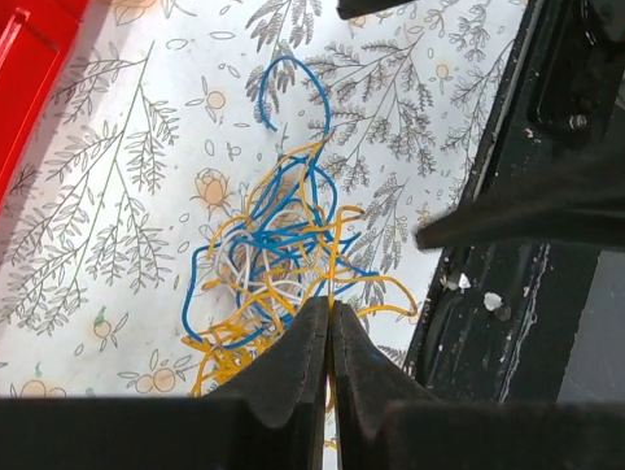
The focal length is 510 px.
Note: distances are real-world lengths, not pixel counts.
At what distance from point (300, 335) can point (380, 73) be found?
0.783 feet

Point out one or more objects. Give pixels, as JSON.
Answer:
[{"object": "cables", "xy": [270, 253]}]

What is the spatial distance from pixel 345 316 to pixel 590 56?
13.69 inches

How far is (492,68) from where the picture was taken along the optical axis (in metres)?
0.341

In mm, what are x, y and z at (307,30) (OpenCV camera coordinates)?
(-2, -116, 294)

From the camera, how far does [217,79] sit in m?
0.276

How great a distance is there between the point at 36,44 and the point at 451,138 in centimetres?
23.6

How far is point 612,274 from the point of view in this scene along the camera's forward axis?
391 millimetres

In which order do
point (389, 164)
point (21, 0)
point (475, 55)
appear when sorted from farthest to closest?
point (475, 55) → point (389, 164) → point (21, 0)

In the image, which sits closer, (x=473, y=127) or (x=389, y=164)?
(x=389, y=164)

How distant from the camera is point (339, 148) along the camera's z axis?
303 mm

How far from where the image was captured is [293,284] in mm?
295

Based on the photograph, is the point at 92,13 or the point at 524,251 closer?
the point at 92,13

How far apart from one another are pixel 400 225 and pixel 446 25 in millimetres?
133

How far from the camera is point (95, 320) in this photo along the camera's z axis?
257mm

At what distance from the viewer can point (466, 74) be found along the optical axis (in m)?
0.334

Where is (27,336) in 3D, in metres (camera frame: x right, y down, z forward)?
(-0.136, 0.049, 0.247)

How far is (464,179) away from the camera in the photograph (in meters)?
0.336
